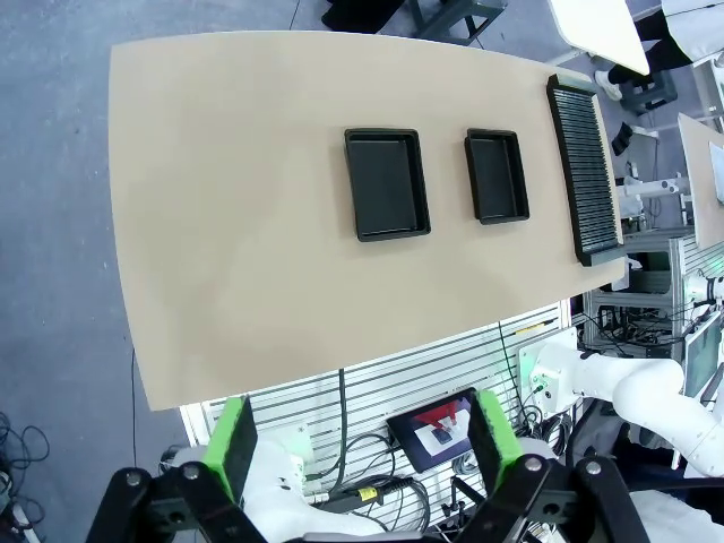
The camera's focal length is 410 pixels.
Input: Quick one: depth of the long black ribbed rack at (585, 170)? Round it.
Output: ~90 centimeters
